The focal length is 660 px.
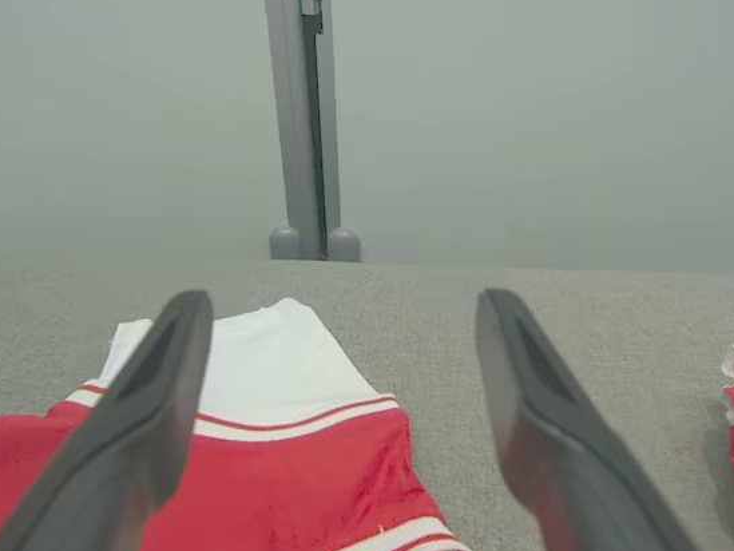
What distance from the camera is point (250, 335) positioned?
0.368m

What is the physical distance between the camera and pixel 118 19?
0.690 m

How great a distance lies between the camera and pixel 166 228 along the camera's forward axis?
2.617 feet

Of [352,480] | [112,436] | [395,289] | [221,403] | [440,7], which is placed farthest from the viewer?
[440,7]

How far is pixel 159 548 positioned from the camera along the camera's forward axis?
0.242 meters

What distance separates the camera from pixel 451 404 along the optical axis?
0.322 meters

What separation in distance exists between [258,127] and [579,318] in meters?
0.459

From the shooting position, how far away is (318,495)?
26.4 centimetres

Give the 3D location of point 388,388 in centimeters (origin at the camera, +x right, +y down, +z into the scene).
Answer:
(1.0, 5.6, 33.2)

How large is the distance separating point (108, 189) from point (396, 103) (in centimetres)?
36.4

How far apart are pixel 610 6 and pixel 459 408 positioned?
491 mm

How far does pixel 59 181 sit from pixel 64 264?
0.356 m

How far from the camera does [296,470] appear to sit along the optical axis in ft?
0.903

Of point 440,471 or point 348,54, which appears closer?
point 440,471

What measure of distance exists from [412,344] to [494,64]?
40.9 centimetres

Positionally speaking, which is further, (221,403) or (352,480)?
(221,403)

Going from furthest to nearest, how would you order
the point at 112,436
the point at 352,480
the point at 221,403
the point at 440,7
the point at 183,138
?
the point at 183,138 → the point at 440,7 → the point at 221,403 → the point at 352,480 → the point at 112,436

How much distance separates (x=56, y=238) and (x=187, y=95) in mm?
270

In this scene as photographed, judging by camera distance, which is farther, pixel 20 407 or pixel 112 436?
pixel 20 407

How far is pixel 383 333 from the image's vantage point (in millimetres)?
379

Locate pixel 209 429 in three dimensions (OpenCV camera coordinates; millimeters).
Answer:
(-71, 69, 295)

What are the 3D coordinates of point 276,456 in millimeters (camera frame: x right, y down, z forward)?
(-40, 77, 283)

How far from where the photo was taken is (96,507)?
70mm
